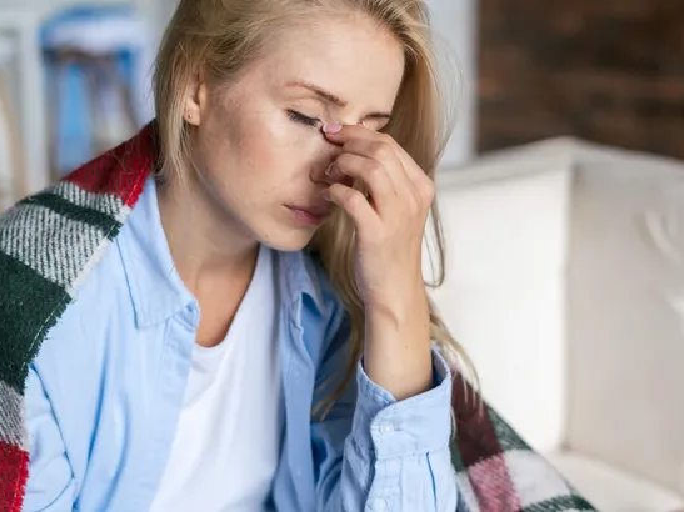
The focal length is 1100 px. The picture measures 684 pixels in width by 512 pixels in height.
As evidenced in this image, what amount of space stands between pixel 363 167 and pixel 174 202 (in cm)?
27

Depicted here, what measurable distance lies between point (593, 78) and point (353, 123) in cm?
312

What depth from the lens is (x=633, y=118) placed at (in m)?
4.02

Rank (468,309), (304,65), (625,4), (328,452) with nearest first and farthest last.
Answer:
(304,65)
(328,452)
(468,309)
(625,4)

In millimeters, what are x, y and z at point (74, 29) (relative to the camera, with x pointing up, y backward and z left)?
(886, -4350, 1044)

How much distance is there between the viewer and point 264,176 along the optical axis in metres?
1.19

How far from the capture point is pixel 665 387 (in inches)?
68.1

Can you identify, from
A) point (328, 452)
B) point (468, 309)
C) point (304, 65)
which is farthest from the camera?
point (468, 309)

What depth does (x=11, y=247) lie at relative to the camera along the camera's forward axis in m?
1.21

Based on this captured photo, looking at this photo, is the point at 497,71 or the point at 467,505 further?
the point at 497,71

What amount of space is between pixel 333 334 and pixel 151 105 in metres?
0.41

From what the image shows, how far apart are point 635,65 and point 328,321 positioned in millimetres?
2871

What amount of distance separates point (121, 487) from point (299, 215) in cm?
37

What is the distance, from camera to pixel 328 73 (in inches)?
45.9

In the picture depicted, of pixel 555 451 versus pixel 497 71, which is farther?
pixel 497 71

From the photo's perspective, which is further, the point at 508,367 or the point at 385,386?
the point at 508,367

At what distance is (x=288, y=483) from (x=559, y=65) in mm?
3195

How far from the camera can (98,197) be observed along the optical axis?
1255 mm

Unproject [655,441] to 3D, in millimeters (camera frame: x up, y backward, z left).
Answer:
(-297, -1752, -502)

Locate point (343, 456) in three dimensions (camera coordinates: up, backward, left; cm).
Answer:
(-25, -135, 0)

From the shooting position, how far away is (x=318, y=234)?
4.74 feet

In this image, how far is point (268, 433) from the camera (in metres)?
1.40

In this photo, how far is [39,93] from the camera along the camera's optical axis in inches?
169
